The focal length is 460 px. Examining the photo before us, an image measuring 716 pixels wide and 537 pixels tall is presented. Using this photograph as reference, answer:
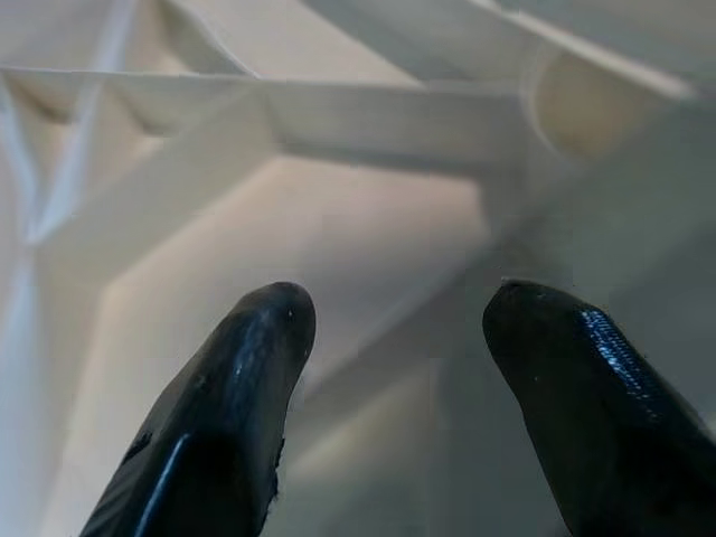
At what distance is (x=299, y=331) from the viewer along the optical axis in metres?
0.090

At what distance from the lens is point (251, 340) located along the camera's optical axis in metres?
0.070

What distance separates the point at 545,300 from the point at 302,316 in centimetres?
4.6

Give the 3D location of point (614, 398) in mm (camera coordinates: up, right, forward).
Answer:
(-18, 34, 62)

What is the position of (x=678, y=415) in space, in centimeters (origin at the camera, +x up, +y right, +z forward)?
(-1.9, 4.1, 5.9)

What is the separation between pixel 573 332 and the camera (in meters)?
0.071

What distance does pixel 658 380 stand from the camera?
0.204ft

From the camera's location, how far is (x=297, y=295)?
9.4cm

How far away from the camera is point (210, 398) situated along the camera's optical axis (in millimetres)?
60

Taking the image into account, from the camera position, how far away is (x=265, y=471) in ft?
0.227

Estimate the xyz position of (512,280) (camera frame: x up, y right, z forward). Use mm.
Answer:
(-2, 32, 98)

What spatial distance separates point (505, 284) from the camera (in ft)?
0.326

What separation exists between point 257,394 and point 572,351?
0.048m

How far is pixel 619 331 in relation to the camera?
0.231ft
